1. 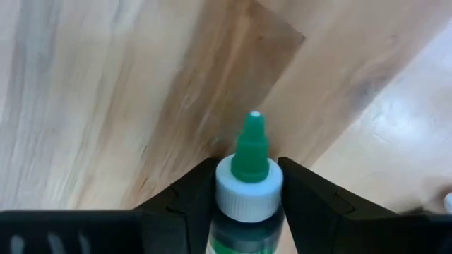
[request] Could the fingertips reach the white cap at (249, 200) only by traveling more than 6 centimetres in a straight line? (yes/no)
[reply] No
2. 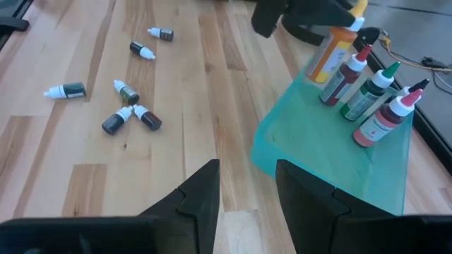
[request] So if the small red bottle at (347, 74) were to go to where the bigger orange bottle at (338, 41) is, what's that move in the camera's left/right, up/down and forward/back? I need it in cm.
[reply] Left by 5.6 centimetres, up by 2.3 centimetres, back by 8.3 centimetres
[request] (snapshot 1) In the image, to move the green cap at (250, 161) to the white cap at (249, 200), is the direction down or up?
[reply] Down
